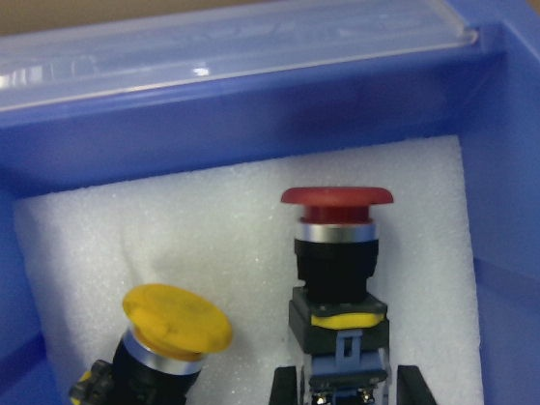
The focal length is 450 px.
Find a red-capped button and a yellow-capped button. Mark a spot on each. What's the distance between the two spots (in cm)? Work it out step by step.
Red-capped button: pixel (329, 205), depth ~ 13.8 cm
Yellow-capped button: pixel (179, 324), depth ~ 14.8 cm
Difference in the image plane ~ 6.3 cm
Depth difference = 14.8 - 13.8 = 1.0 cm
Total distance = sqrt(difference in the image plane**2 + depth difference**2) = sqrt(6.3**2 + 1.0**2) = 6.4 cm
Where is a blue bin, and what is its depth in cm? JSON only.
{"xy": [493, 79], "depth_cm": 14.6}
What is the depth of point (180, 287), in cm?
17.8
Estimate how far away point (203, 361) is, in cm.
15.7
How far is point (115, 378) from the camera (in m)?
0.151
